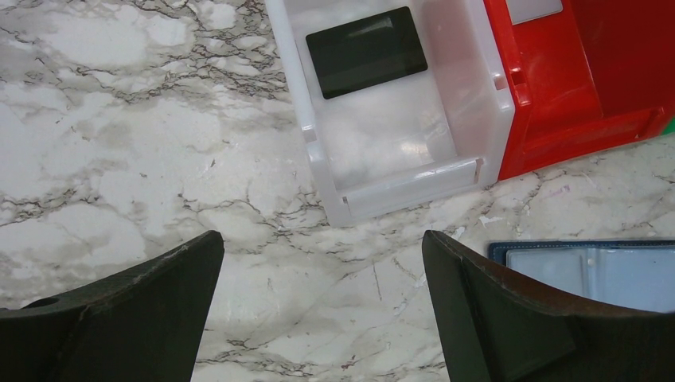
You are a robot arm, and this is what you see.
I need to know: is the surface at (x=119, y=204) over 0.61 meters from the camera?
nope

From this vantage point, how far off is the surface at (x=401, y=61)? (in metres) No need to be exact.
approx. 0.27 meters

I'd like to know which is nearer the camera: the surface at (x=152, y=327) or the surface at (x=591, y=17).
the surface at (x=152, y=327)

